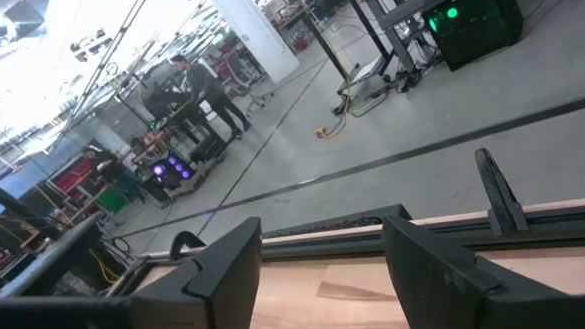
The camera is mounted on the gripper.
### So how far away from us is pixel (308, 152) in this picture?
About 9.8 feet.

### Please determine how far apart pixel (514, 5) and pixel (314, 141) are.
About 5.9 feet.

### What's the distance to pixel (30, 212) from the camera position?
About 4.2 feet.

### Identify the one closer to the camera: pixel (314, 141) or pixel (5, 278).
Pixel (5, 278).

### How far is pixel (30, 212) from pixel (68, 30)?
About 11.9 feet.

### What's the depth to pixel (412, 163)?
About 6.2 feet.

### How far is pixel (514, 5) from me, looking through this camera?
About 7.1 feet.

